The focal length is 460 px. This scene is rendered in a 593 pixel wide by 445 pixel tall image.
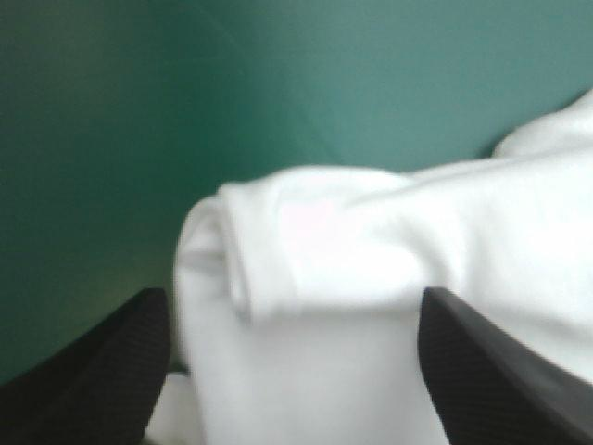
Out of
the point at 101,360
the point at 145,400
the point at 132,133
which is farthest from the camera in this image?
the point at 132,133

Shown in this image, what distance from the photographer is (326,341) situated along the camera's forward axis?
0.505ft

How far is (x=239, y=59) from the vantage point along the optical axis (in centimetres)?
16.4

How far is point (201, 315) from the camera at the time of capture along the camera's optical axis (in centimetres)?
15.5

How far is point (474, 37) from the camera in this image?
159 mm

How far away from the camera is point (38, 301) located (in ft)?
0.56

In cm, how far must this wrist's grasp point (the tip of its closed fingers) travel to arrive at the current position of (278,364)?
4.3

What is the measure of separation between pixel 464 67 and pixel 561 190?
5.2 centimetres

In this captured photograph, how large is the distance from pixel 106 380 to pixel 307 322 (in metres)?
0.08

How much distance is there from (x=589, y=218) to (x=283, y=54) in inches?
4.39

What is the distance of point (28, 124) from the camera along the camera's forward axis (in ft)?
0.56

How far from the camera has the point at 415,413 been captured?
0.15 metres

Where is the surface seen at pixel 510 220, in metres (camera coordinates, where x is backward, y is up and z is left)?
(-0.139, -0.006, -0.066)

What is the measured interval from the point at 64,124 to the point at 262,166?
0.07m

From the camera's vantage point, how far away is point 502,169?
0.14 metres

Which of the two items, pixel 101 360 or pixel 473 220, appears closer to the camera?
pixel 101 360

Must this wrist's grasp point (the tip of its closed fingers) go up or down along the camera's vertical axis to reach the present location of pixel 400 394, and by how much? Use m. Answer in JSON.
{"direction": "down", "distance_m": 0.034}

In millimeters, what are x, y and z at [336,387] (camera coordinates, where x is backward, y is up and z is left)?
(-155, -63, -15)

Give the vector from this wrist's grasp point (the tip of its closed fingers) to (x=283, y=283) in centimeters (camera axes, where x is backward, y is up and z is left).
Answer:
(-2.1, 0.6, 0.4)

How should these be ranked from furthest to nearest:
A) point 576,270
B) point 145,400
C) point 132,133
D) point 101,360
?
point 132,133
point 576,270
point 145,400
point 101,360

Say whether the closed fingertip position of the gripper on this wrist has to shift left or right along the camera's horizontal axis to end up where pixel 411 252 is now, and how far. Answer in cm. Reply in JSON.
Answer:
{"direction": "right", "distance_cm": 3.6}

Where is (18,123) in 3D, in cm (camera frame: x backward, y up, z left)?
(-17.0, 2.8, 10.1)

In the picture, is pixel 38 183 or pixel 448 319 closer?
pixel 448 319

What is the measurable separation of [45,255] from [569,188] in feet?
0.58

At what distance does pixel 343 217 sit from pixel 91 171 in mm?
94

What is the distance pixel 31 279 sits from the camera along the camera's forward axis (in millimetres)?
171

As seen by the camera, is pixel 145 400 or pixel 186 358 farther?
pixel 186 358
